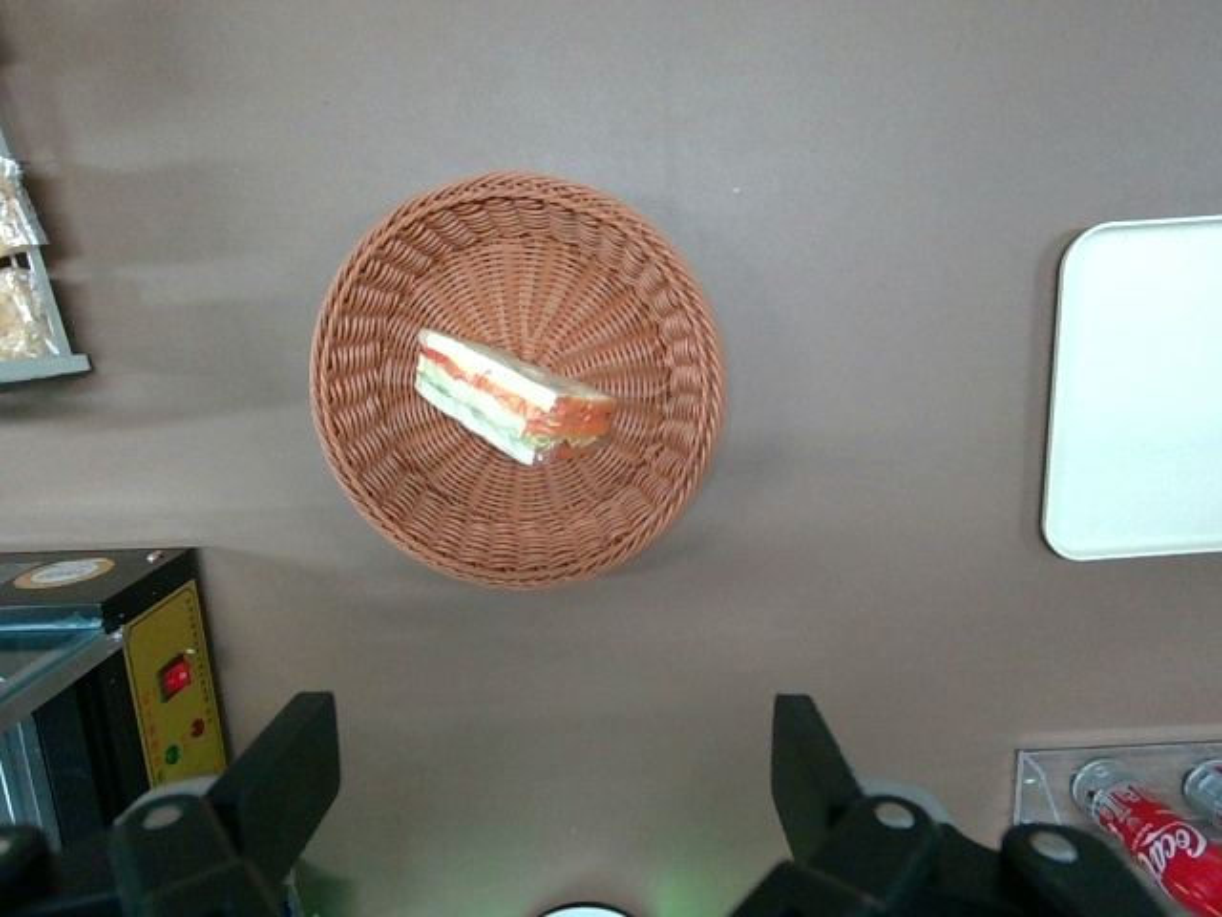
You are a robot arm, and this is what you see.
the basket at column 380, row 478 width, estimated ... 29 cm
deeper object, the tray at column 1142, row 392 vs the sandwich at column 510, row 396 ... The tray
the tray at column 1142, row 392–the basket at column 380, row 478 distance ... 60 cm
